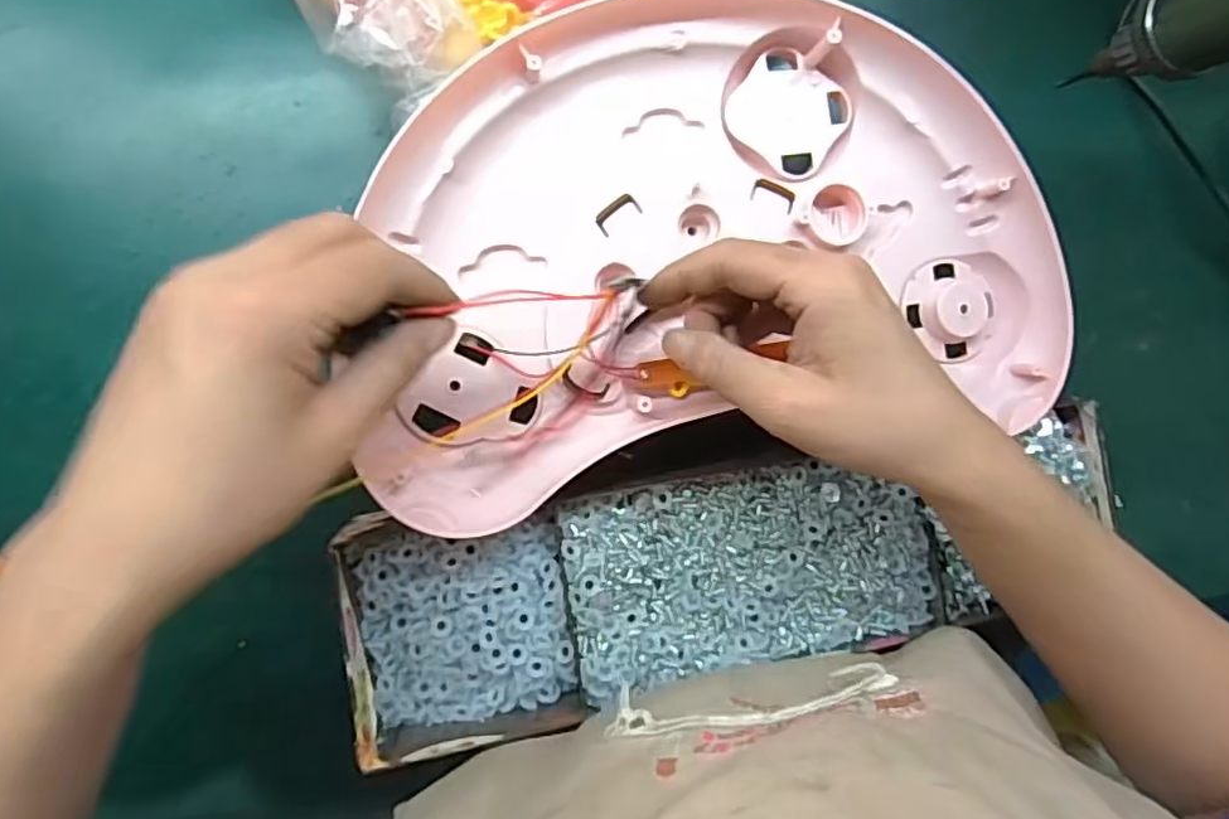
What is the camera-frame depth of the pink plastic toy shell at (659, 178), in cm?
35.5
